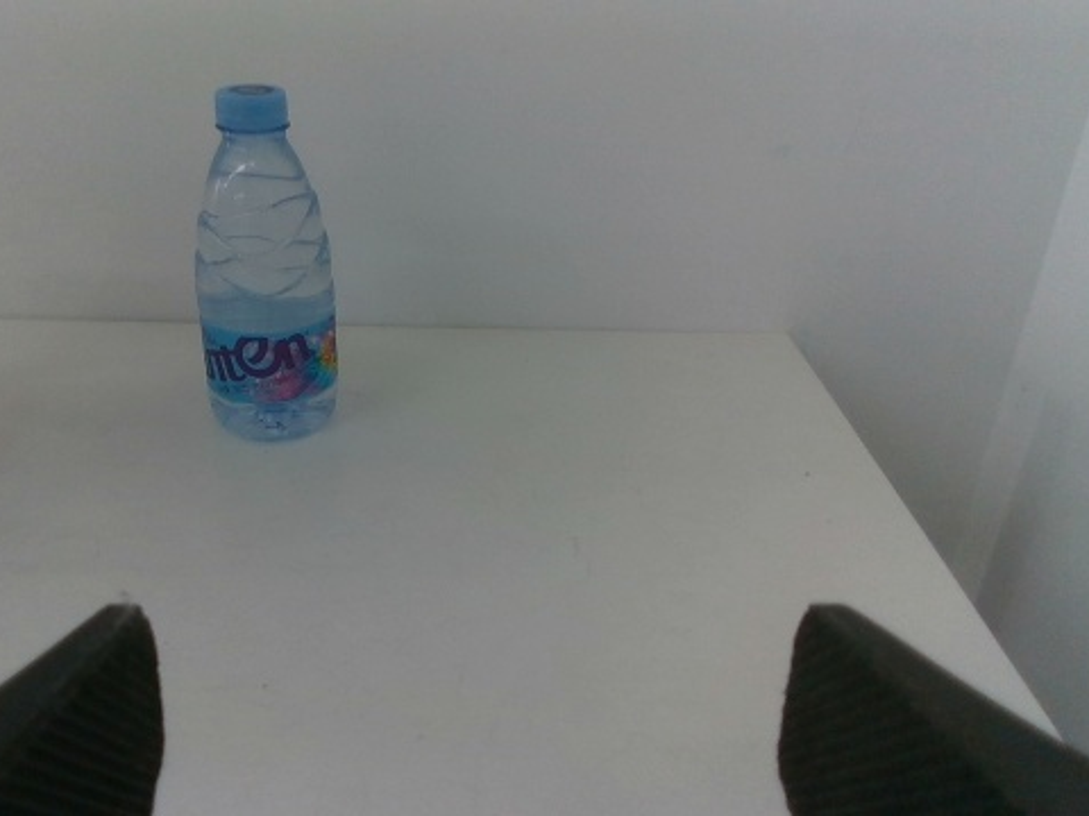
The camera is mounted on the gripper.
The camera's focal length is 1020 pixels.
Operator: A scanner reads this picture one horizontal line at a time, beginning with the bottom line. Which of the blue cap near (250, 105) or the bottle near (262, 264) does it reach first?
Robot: The bottle
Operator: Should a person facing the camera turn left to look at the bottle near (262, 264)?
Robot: No
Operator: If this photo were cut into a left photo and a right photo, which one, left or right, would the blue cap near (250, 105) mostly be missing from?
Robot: Right
